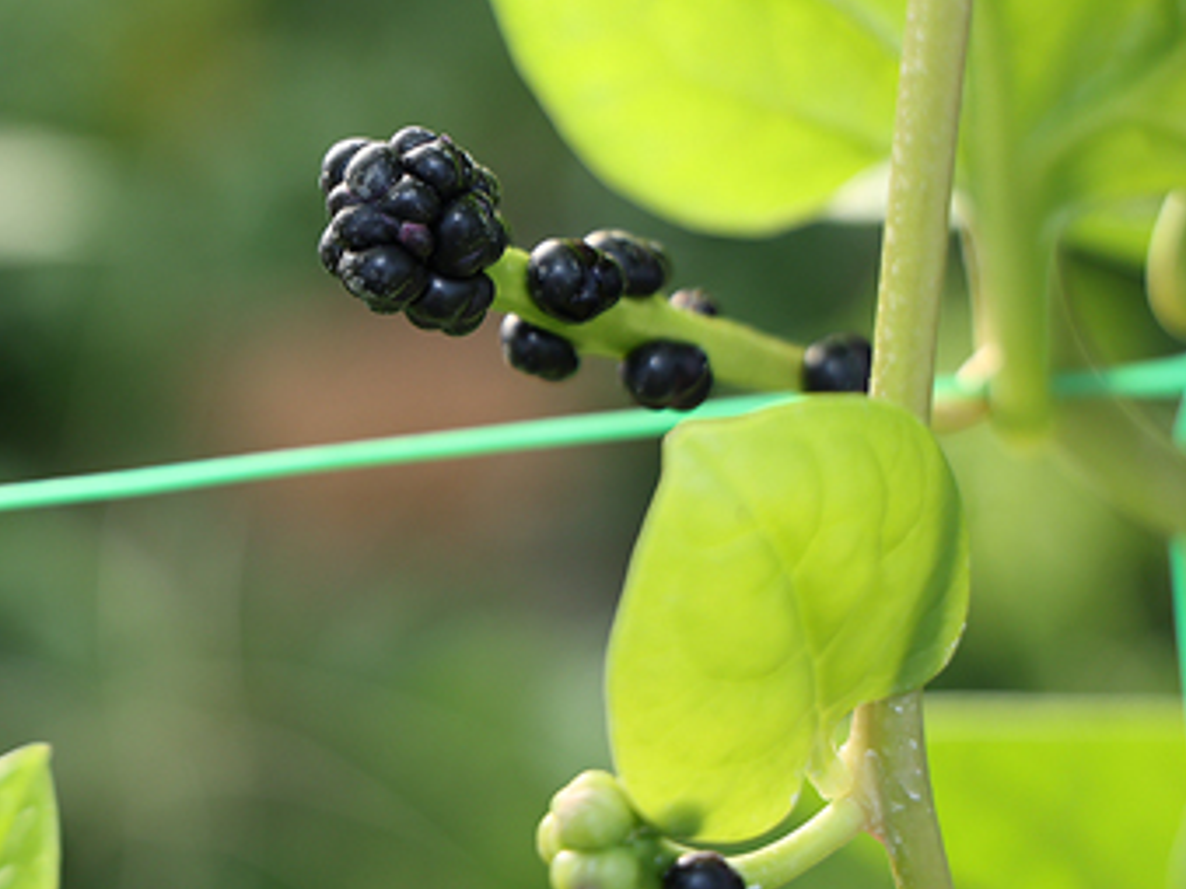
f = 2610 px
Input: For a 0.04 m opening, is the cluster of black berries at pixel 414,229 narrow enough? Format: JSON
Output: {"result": true}
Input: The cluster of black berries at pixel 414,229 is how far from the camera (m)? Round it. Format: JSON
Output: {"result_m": 0.24}
